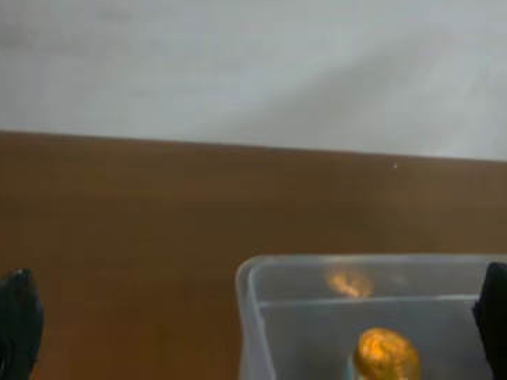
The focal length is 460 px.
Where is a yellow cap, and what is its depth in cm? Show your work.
Pixel: (387, 356)
Edges: (354, 353), (418, 353)
Apparent size = 418 - 354 = 64 px
Actual size: about 4.0 cm
Depth = focal length * actual size / apparent size = 460 * 4.0 / 64 = 28.8 cm
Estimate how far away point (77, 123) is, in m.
0.603
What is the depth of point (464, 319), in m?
0.327
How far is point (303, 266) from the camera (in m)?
0.277
